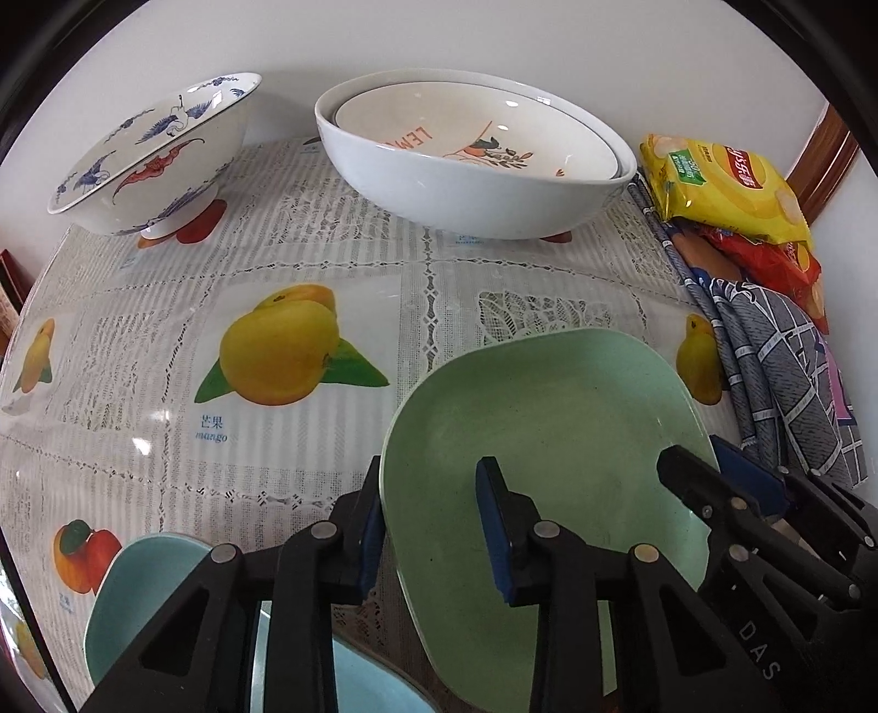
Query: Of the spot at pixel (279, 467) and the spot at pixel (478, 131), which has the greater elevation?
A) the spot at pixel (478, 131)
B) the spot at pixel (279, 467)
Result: A) the spot at pixel (478, 131)
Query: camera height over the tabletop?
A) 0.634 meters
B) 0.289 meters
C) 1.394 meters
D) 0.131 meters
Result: D) 0.131 meters
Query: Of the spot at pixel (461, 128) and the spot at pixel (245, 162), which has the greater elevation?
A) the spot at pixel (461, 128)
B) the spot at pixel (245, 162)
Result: A) the spot at pixel (461, 128)
